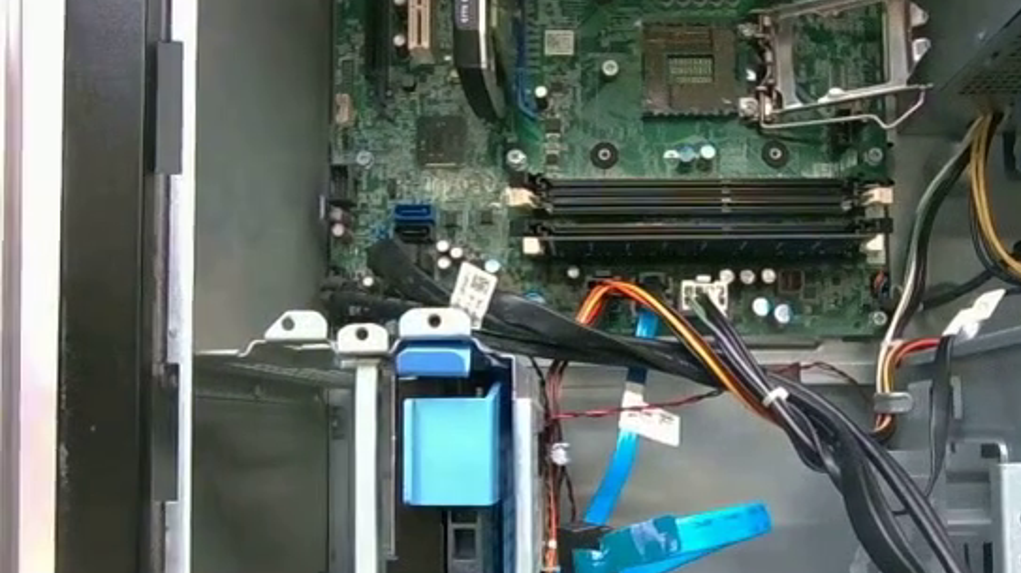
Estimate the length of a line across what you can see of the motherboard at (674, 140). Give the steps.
Actual size ≈ 24.2 cm
Opposite edges: (333, 140), (886, 140)
Apparent size = 886 - 333 = 553 px
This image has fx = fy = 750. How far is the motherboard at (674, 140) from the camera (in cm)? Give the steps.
Depth = focal length × actual size / apparent size = 750 × 24.2 / 553 = 32.8 cm
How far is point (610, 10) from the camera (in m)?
0.329
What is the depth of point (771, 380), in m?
0.271
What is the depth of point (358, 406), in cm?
18.5
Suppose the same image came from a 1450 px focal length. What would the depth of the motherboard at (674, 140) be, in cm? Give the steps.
Depth = focal length × actual size / apparent size = 1450 × 24.2 / 553 = 63.5 cm
